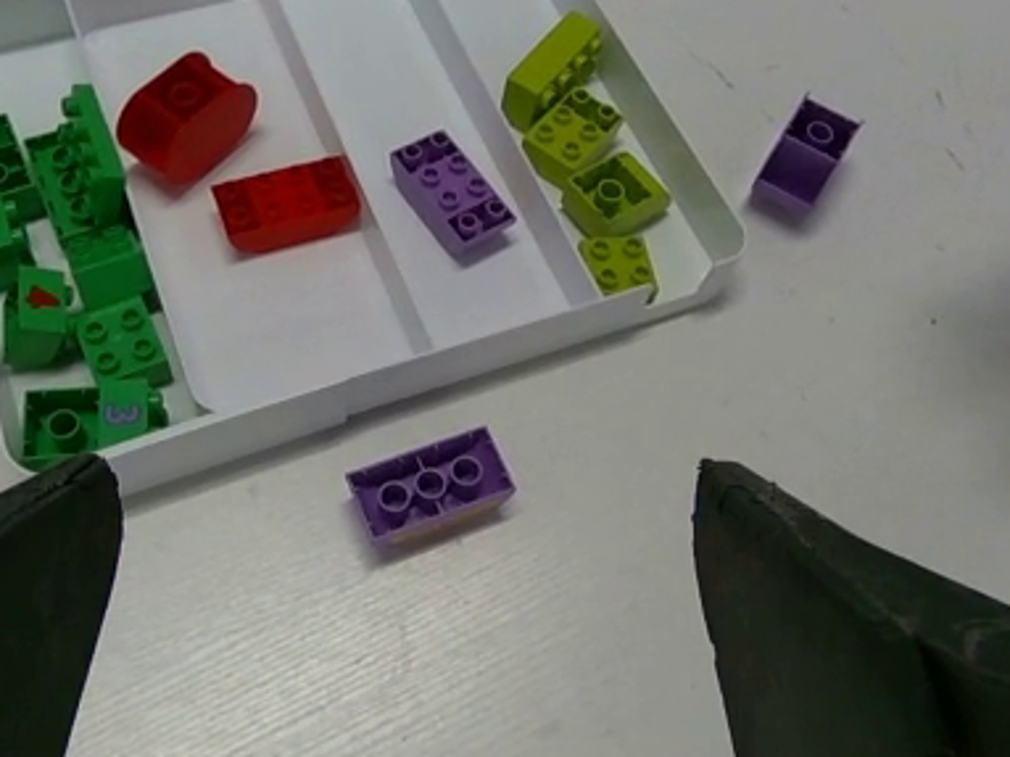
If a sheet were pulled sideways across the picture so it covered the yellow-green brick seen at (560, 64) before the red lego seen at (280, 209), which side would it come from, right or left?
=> Right
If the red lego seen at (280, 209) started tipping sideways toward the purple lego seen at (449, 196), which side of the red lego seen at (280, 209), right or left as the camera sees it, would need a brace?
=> Right
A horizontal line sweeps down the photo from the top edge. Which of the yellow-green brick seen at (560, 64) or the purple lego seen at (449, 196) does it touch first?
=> The yellow-green brick
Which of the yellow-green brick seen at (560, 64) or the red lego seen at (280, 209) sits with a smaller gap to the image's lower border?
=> The red lego
